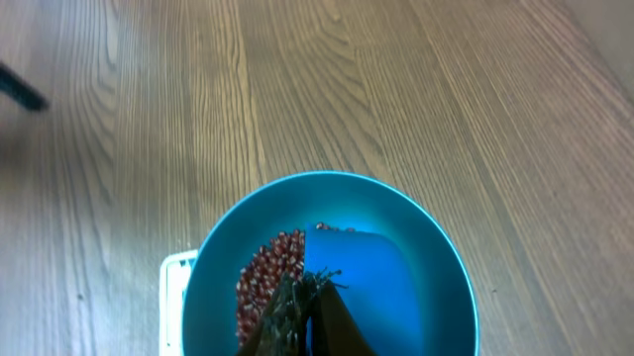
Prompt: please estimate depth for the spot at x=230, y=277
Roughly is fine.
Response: Roughly 0.23 m

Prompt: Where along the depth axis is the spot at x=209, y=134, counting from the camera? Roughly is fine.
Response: Roughly 0.35 m

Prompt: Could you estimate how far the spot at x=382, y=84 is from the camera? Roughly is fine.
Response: Roughly 0.35 m

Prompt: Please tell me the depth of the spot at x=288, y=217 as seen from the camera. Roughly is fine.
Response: Roughly 0.25 m

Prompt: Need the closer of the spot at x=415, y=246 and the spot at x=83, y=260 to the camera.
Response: The spot at x=415, y=246

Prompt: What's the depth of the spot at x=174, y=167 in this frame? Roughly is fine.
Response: Roughly 0.34 m

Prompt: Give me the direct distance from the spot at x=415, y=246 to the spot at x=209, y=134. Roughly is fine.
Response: Roughly 0.24 m

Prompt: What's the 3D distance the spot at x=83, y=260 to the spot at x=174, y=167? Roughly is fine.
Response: Roughly 0.12 m

